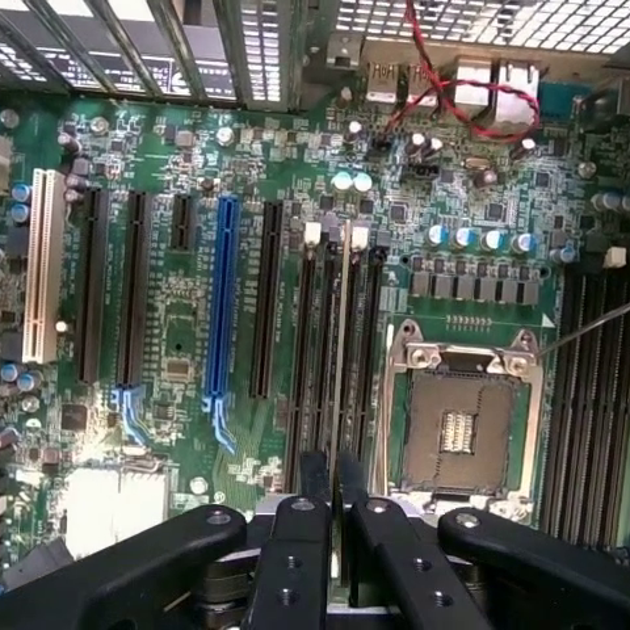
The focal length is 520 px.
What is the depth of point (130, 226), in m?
0.228
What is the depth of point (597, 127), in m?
0.234
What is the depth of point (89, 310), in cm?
23.1
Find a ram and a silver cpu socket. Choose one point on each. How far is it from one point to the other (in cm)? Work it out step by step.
Ram: pixel (341, 330), depth ≈ 23.5 cm
Silver cpu socket: pixel (463, 425), depth ≈ 24.4 cm
Offset across the image ≈ 7.4 cm
Depth offset = 24.4 - 23.5 = 0.9 cm
Distance = sqrt(offset across the image^2 + depth offset^2) = sqrt(7.4^2 + 0.9^2) = 7.5 cm
